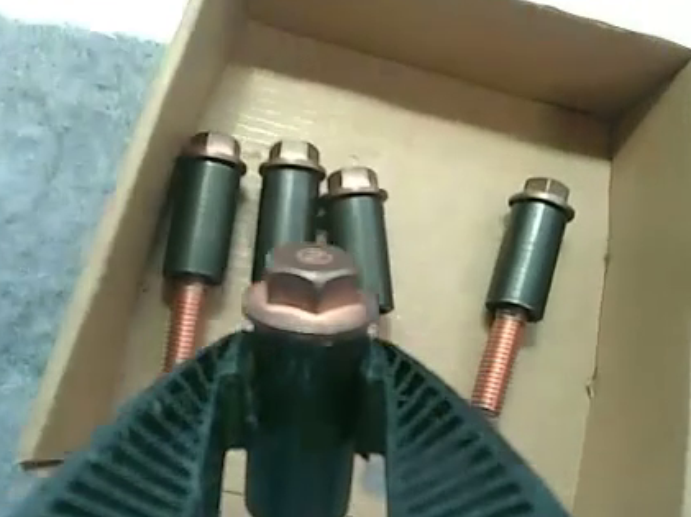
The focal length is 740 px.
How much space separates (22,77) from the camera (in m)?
0.231

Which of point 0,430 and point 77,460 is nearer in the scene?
point 77,460

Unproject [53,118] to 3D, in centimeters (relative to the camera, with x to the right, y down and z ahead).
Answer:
(-9.1, -4.3, 22.9)

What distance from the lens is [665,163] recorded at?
222mm

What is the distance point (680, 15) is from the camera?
283mm

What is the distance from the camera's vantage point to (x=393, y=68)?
9.94 inches

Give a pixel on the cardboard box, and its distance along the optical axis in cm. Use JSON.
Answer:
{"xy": [458, 17], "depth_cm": 22.4}

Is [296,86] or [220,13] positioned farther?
[296,86]

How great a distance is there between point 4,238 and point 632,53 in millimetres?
196

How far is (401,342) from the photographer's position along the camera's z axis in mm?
226

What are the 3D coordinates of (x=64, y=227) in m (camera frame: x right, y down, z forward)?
(-0.083, -0.009, 0.220)

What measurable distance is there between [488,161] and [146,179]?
0.385ft

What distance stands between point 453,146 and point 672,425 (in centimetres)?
10.9

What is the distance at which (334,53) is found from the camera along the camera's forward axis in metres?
0.250

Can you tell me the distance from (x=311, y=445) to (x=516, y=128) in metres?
0.167

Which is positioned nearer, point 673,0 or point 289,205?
point 289,205

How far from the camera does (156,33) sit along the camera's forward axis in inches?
9.57

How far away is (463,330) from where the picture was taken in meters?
0.231
